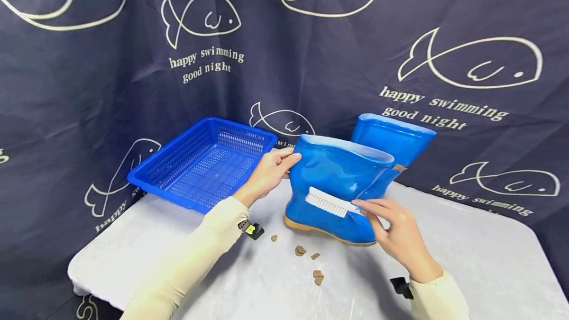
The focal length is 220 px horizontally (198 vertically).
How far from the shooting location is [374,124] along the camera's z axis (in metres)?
0.496

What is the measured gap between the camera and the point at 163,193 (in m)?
0.491

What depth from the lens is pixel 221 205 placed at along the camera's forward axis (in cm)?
38.2

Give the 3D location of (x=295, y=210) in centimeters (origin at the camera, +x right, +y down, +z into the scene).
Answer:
(2.6, 12.8, 51.5)

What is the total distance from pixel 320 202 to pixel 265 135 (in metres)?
0.360

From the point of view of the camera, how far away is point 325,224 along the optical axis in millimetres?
521

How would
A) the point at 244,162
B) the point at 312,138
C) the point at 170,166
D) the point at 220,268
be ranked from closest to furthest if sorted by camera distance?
1. the point at 312,138
2. the point at 220,268
3. the point at 170,166
4. the point at 244,162

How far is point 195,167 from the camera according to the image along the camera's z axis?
0.683 meters

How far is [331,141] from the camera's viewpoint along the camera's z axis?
411mm

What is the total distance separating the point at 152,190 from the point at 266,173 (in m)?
0.291

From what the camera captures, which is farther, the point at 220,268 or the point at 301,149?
the point at 220,268

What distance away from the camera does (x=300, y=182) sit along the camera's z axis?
0.455m

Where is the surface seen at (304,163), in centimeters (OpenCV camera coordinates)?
(3.9, 0.7, 42.8)

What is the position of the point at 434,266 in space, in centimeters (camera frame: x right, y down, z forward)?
(22.9, 18.2, 35.0)

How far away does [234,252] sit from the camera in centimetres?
49.8

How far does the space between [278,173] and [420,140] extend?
326 millimetres

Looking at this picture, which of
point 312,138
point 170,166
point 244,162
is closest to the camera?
point 312,138

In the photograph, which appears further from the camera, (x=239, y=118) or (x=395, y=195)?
(x=239, y=118)

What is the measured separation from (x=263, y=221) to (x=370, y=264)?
268mm

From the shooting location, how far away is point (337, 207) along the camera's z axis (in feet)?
1.362

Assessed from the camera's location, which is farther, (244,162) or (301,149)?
(244,162)

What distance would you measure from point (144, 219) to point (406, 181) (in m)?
0.753

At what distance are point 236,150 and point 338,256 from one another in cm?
47.0
